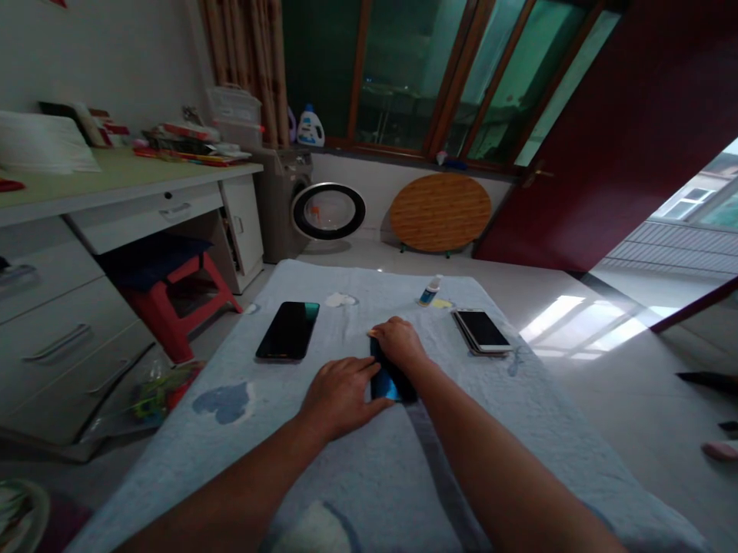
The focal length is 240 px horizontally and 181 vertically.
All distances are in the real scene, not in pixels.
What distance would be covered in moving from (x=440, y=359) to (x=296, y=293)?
368mm

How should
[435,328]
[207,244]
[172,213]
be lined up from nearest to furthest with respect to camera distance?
[435,328] < [172,213] < [207,244]

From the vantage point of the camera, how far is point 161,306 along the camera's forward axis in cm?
78.1

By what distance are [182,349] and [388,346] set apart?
2.931ft

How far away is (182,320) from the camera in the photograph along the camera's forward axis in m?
0.880

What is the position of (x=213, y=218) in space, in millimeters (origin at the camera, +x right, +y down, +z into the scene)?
(-608, -302, 950)

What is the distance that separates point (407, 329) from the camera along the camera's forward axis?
407mm

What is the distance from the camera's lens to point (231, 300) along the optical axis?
1119 mm

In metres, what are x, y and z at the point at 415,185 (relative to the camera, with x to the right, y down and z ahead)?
(0.350, -0.916, 1.772)

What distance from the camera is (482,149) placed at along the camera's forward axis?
1.931m

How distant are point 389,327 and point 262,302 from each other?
0.976 ft

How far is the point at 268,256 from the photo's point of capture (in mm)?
1550

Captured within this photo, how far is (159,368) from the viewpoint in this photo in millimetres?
734

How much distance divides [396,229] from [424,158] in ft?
2.476

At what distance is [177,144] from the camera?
0.864 meters

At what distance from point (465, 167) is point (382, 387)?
88.75 inches

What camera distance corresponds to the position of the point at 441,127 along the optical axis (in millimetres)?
1634

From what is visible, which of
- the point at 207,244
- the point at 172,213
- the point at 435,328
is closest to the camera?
the point at 435,328

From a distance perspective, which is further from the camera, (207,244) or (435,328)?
(207,244)

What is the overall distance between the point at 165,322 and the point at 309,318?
663mm

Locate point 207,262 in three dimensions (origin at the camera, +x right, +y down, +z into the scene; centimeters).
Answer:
(-61.2, -7.1, 92.7)
